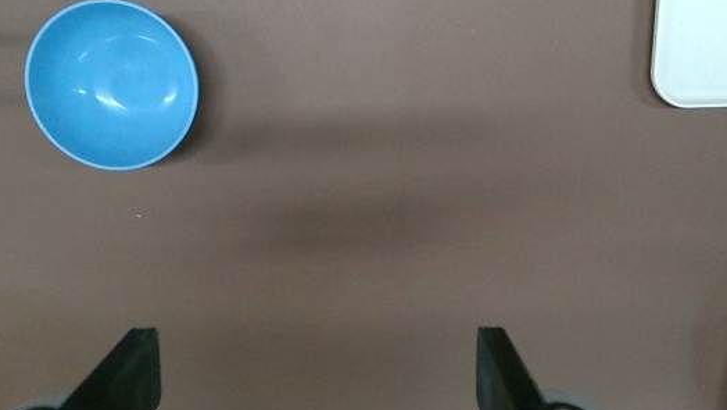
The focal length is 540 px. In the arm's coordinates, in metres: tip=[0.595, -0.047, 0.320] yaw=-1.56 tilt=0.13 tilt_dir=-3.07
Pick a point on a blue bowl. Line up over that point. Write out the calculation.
Blue bowl: at (110, 70)
Spot straight below the gripper: (339, 127)
Offset right in the image ≈ -0.193 m
Offset up in the image ≈ 0.057 m
Image right, in the arm's axes = (cos(yaw), sin(yaw)) = (cos(-1.56), sin(-1.56)) = (0.011, -1.000)
Image up, in the arm's axes = (-sin(yaw), cos(yaw)) = (1.000, 0.011)
Move = offset right × image right + offset up × image up = -0.193 × (0.011, -1.000) + 0.057 × (1.000, 0.011) = (0.055, 0.194) m
New position = tip + move = (0.595, -0.047) + (0.055, 0.194) = (0.650, 0.147) m
Length of the move = √(0.055² + 0.194²) = 0.202 m
Lined up already (within 0.02 m)? 0.202 ≥ 0.02, so no
